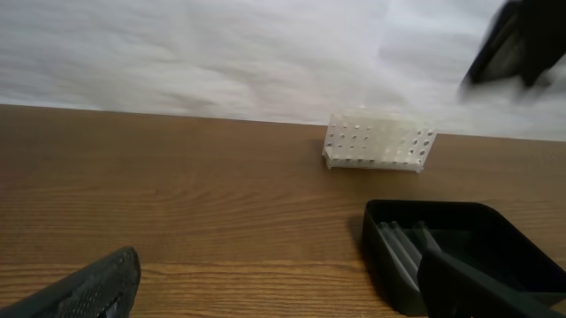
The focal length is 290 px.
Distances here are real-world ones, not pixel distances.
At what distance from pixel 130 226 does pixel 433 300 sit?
1.077 ft

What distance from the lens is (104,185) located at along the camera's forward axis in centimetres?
38.6

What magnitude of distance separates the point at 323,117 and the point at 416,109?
0.22 metres

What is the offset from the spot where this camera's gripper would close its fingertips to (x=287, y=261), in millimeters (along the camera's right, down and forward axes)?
(11, 76, 216)

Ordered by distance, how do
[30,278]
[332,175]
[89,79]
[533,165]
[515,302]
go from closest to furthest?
[515,302] < [30,278] < [332,175] < [89,79] < [533,165]

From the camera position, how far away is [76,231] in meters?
0.31

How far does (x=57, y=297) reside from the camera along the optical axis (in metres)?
0.06

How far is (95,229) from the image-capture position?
0.32 m

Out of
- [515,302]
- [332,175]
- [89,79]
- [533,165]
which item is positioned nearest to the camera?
[515,302]

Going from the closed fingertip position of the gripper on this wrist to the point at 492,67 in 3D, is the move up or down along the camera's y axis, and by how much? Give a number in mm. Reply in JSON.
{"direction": "up", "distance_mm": 109}

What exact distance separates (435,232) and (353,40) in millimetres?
394

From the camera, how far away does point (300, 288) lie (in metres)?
0.29

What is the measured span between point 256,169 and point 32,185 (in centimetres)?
30.3

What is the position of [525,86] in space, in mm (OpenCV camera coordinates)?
(190, -57, 217)

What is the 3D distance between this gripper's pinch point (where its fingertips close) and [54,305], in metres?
0.06

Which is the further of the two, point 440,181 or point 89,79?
point 89,79

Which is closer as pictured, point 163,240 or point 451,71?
point 163,240

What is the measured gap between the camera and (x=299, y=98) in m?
0.62

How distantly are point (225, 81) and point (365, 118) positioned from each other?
297mm

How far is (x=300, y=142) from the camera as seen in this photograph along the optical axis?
1.865ft

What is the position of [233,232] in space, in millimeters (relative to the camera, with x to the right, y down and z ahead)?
(-53, 87, 339)

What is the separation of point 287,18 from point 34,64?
0.49 meters

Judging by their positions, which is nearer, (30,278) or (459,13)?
(30,278)

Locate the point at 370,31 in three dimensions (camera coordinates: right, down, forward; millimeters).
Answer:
(186, -257, 568)

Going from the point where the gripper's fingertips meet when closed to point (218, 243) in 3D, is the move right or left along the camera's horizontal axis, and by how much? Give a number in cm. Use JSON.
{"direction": "left", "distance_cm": 6.7}

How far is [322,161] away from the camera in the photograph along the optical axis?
515 mm

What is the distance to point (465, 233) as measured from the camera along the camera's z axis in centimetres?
38.3
